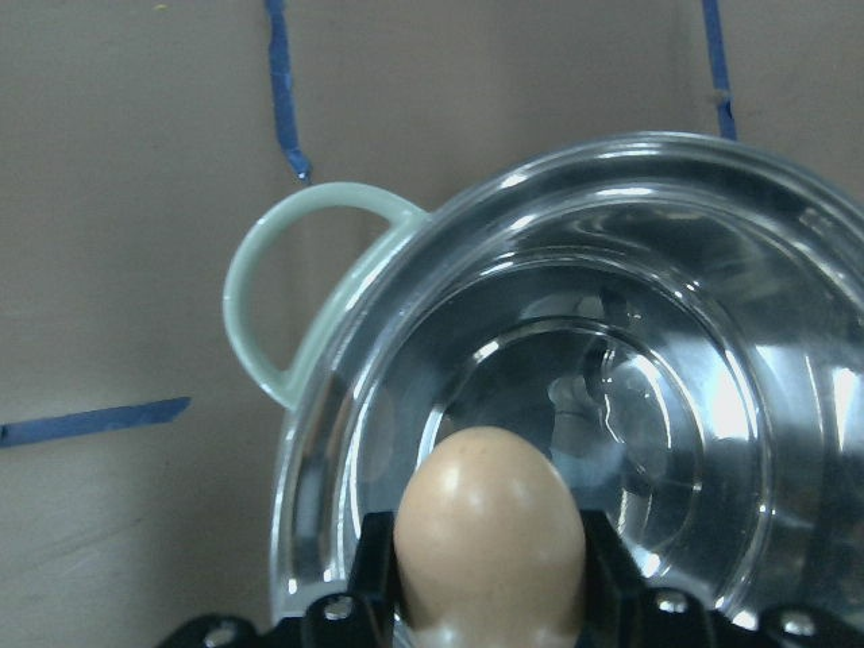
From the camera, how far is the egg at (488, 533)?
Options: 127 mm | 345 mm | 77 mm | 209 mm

127 mm

